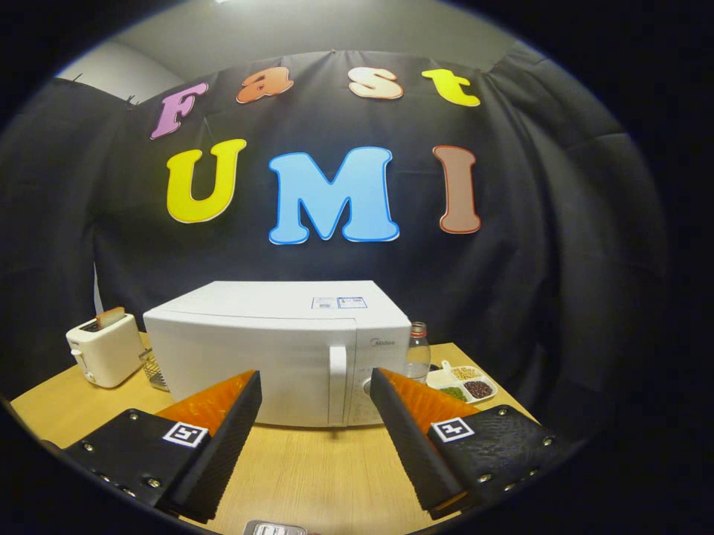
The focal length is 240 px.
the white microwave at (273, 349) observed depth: 10.5 inches
